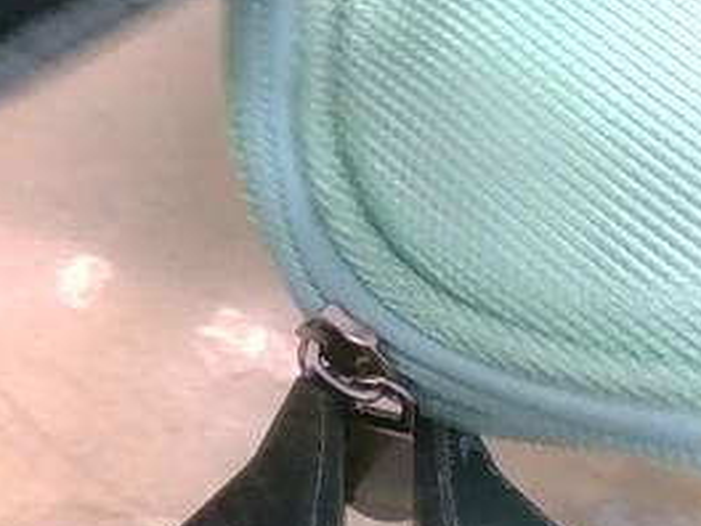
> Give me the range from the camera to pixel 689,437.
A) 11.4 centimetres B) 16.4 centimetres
A
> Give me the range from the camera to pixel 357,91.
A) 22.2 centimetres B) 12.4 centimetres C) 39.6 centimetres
B
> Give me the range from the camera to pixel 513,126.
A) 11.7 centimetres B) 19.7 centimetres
A
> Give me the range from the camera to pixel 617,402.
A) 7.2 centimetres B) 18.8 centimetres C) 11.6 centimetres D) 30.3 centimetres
C
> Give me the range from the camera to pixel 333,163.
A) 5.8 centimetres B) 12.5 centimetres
B
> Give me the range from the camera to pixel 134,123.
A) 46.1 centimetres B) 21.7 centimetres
B
